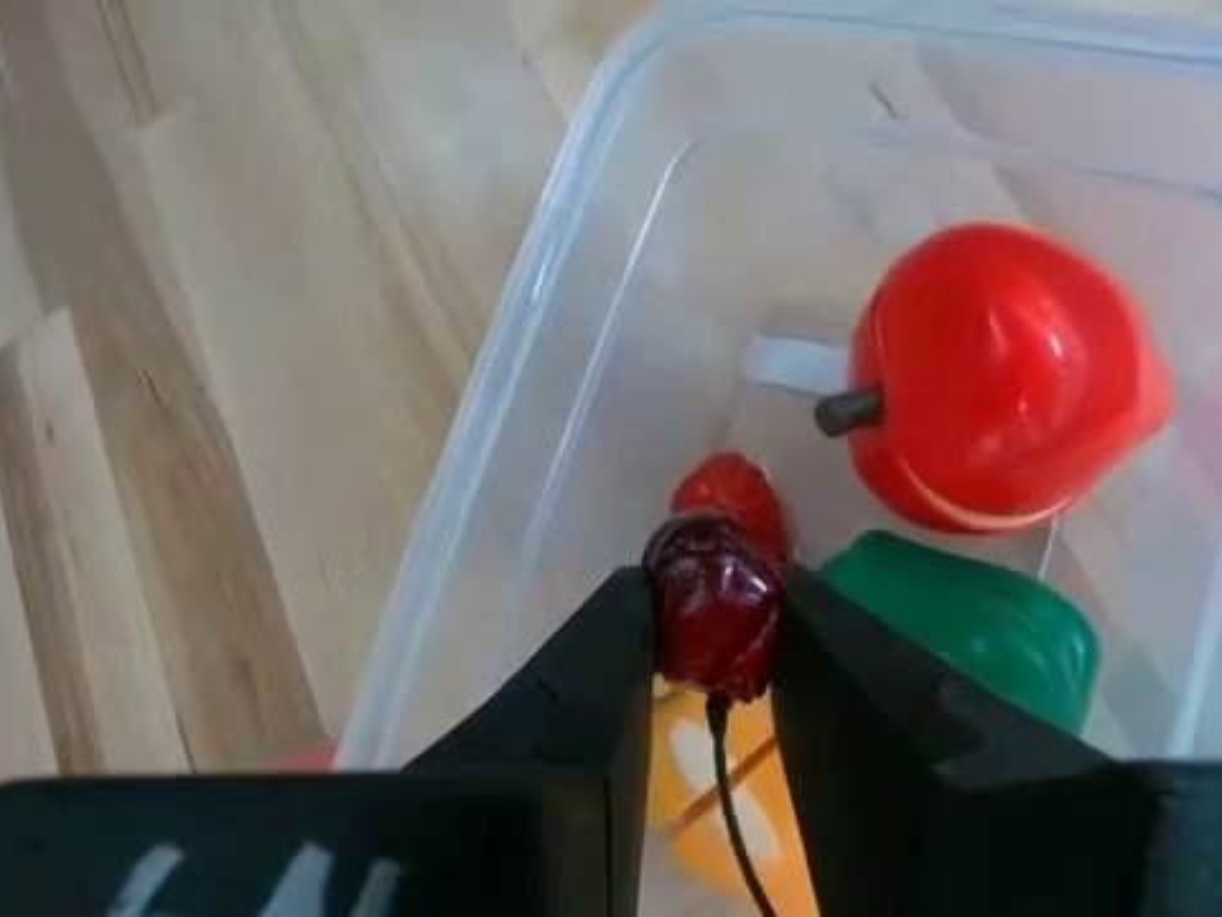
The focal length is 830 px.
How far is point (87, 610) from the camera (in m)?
0.254
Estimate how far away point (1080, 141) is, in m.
0.204
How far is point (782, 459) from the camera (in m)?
0.207
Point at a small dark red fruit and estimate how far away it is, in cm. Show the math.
Position in the image: (716, 574)
Edges: (706, 512), (728, 699)
Apparent span = √((728 - 706)² + (699 - 512)²) = 188 px
Real span ≈ 2.2 cm
Distance from the camera = focal length × real span / apparent span = 830 × 2.2 / 188 = 9.7 cm
